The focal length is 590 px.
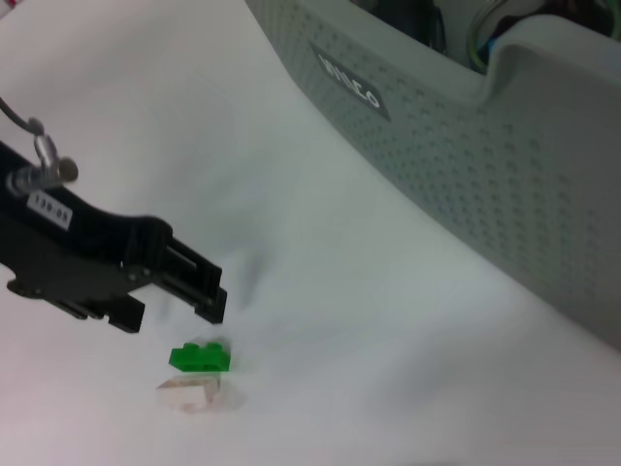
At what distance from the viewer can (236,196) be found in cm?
40.0

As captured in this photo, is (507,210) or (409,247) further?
(409,247)

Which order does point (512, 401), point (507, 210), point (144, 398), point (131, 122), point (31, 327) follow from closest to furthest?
point (507, 210)
point (512, 401)
point (144, 398)
point (31, 327)
point (131, 122)

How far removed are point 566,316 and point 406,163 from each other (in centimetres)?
10.6

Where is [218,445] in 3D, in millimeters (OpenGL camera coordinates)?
(-53, -115, -324)

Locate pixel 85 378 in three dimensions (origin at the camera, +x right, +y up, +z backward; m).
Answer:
(-0.148, -0.091, -0.380)

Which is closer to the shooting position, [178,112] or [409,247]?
[409,247]

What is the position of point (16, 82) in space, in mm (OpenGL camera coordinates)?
(-290, 148, -574)

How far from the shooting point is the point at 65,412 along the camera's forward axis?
14.73 inches

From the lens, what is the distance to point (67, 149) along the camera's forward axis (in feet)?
1.623

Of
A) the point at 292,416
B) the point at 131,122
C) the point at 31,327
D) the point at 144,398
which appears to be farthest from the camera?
the point at 131,122

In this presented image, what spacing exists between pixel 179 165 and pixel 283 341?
17.0 centimetres

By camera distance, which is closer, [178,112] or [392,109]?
[392,109]

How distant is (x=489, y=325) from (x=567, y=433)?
59 millimetres

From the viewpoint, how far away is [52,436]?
0.370 m

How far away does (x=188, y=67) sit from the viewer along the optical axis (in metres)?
0.482

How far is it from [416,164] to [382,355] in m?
0.104

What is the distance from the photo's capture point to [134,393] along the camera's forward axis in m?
0.360

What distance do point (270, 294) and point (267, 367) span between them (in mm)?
44

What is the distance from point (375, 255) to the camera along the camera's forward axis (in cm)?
33.8

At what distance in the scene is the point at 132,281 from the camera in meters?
0.271

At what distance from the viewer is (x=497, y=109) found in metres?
0.176

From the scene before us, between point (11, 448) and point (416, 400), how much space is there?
265mm
